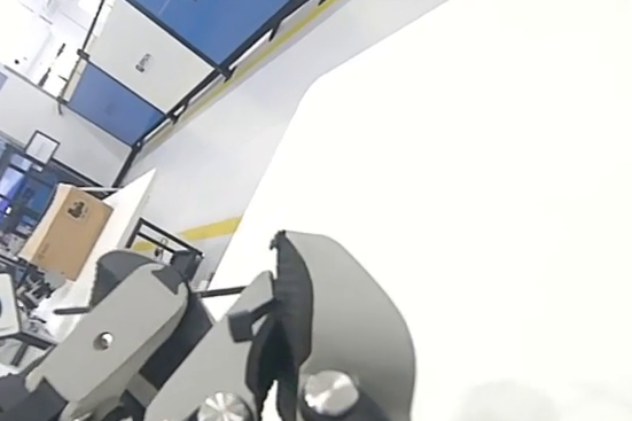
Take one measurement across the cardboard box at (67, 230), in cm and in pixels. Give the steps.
Real size ≈ 29.3 cm
Opposite edges: (45, 271), (89, 193)
Size in the image = √((89 - 45)² + (271 - 193)²) = 90 px
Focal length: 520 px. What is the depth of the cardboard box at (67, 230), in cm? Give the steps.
Distance = focal length × real size / size in the image = 520 × 29.3 / 90 = 169.3 cm
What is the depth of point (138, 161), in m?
5.067
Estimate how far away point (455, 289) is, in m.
0.317
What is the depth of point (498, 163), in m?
0.337
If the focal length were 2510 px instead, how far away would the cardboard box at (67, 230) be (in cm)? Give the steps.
Distance = focal length × real size / size in the image = 2510 × 29.3 / 90 = 817.1 cm
